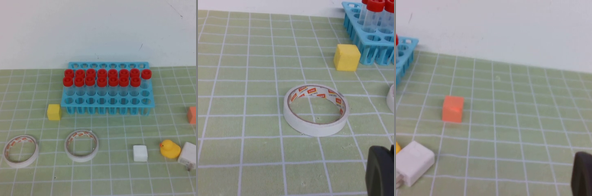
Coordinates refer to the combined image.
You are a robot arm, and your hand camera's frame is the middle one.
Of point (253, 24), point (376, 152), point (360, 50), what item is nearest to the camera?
point (376, 152)

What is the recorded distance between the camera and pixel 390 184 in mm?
81

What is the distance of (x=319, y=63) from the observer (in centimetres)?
51.7

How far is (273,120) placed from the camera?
36.7cm

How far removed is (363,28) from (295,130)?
0.292 metres

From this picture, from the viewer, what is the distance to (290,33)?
0.617 m

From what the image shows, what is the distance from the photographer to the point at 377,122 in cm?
39.2

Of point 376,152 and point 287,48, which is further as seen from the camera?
point 287,48

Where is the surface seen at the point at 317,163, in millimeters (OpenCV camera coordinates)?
(27, 83, 314)

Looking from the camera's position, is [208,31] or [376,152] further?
[208,31]

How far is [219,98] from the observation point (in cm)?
39.1

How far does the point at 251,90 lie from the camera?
41.7 centimetres

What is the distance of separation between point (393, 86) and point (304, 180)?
0.832ft

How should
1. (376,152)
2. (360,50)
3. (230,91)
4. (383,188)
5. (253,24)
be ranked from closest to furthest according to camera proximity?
(383,188), (376,152), (230,91), (360,50), (253,24)

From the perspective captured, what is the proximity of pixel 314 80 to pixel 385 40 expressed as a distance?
0.529 feet

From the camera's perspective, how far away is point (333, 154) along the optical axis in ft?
1.079

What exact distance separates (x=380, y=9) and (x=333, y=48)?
13.7 cm

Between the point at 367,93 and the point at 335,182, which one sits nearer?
the point at 335,182

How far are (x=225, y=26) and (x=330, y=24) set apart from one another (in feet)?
0.921

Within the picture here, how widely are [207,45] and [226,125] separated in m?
0.246

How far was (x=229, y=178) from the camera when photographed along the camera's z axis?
28.4 cm

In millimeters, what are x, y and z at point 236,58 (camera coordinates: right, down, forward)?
(-119, -77, 493)

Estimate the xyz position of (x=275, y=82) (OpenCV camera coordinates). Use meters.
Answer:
(-0.037, -0.028, 0.445)
